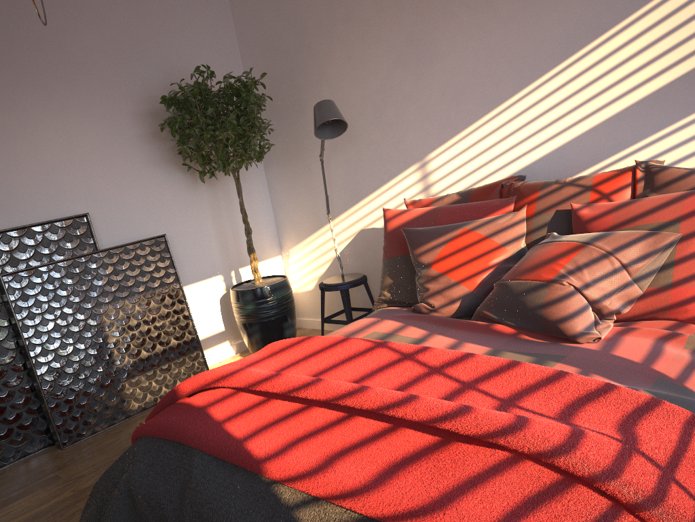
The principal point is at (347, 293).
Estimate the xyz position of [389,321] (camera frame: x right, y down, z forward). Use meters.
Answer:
(0.19, 0.12, 2.68)

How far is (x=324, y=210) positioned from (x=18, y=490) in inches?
102

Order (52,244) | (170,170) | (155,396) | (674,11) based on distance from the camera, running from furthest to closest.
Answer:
(170,170)
(155,396)
(52,244)
(674,11)

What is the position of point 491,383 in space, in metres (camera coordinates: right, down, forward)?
(0.42, 0.26, 1.74)

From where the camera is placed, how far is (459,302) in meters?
2.69

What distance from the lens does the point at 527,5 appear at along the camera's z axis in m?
3.03

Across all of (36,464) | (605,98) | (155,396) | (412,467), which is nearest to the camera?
(412,467)

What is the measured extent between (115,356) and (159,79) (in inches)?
74.0

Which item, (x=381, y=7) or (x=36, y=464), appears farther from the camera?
(x=381, y=7)

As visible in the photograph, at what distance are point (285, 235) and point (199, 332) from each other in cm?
104

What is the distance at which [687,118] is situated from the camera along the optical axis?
2.71 m

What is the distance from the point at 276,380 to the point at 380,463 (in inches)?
20.2

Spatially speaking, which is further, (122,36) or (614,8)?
(122,36)

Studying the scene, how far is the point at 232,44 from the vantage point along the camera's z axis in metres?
4.48

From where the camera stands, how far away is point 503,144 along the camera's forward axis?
3328 mm

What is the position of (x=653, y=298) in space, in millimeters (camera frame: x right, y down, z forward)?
(1128, 17, 2217)

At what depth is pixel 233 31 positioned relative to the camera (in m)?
4.48

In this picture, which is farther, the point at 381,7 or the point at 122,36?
the point at 122,36

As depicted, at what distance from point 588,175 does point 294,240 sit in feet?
7.69

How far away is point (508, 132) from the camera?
329 cm

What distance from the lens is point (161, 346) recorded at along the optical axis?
3837mm

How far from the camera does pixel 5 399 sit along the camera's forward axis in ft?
10.8

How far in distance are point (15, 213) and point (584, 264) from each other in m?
3.04
